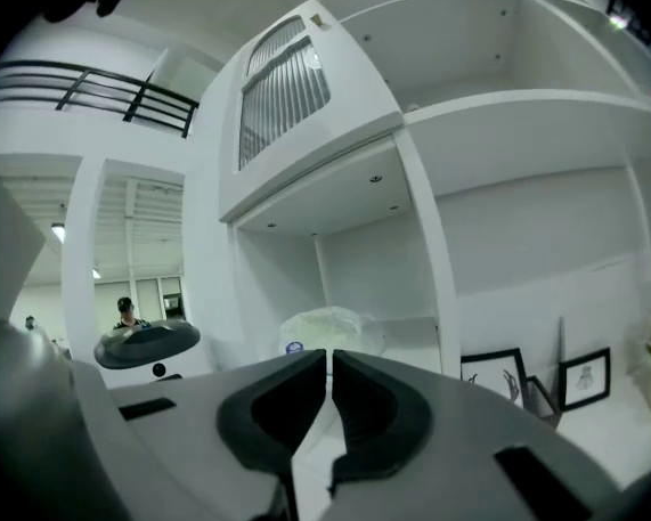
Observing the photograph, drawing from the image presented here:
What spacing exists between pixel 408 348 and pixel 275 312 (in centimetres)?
22.8

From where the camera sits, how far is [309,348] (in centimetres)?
21.0

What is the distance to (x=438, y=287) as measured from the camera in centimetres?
12.4

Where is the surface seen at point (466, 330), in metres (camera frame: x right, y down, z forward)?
(0.294, 0.143, 0.279)

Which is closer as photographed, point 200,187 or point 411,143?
point 411,143

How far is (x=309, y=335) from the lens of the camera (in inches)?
8.52

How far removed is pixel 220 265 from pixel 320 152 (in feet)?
2.761

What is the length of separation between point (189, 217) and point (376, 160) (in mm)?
1512

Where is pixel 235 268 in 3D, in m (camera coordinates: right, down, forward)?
(-0.149, 0.012, 0.268)

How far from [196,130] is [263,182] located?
6.795 feet

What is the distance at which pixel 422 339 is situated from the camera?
0.227m

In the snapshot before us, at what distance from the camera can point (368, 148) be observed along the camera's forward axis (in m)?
0.150

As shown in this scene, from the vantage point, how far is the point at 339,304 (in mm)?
428

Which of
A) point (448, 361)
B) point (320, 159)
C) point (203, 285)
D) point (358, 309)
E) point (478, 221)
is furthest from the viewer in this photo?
point (203, 285)

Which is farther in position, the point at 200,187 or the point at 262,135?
the point at 200,187

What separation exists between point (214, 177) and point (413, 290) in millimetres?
1142

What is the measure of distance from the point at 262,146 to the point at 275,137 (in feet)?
0.084

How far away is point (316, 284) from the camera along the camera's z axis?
1.371ft

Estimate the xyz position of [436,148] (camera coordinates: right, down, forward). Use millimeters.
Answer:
(124, -129, 156)

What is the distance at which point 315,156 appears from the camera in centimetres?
16.9

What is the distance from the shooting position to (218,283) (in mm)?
829

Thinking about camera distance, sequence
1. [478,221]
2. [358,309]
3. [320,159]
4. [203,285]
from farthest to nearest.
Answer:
[203,285] > [358,309] > [478,221] > [320,159]

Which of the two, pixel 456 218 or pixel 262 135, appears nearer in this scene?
pixel 262 135
